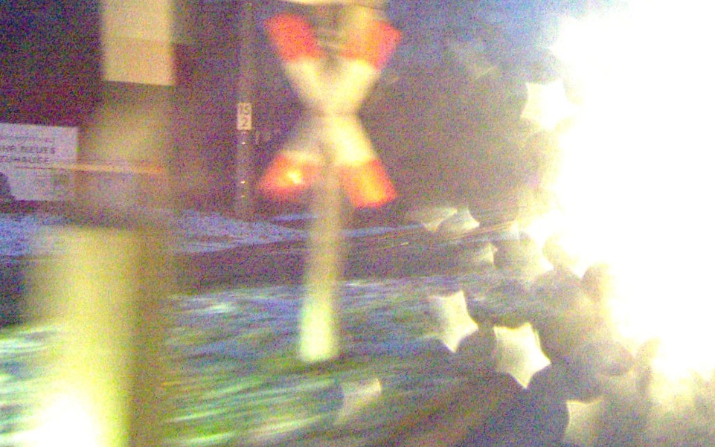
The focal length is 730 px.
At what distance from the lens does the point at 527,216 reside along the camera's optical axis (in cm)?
2311

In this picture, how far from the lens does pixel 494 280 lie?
345 inches

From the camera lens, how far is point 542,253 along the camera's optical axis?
10.9 m

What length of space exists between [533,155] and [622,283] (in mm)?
34074

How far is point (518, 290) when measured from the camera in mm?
7836

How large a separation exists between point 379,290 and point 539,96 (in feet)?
120

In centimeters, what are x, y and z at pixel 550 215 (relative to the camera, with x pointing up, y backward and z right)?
(23, -2205, 595)

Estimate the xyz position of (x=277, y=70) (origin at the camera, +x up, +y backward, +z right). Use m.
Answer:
(0.99, -4.92, -0.52)

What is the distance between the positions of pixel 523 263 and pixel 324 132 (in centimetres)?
590

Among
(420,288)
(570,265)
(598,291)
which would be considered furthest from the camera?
(570,265)

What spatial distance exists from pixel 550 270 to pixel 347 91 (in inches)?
212

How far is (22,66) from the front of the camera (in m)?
23.7

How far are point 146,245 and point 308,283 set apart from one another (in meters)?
5.08

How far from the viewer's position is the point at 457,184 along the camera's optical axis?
4.92m

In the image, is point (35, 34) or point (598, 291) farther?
point (35, 34)

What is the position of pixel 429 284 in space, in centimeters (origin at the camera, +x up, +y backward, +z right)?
(-65, -813, 82)

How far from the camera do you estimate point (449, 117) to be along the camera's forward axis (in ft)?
16.3

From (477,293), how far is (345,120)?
343cm

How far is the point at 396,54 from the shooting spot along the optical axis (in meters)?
4.91

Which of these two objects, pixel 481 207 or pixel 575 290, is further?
pixel 481 207

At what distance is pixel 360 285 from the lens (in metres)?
8.31

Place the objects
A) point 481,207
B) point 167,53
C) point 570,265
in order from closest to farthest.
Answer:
point 167,53 < point 570,265 < point 481,207

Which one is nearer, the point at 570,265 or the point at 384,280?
the point at 384,280
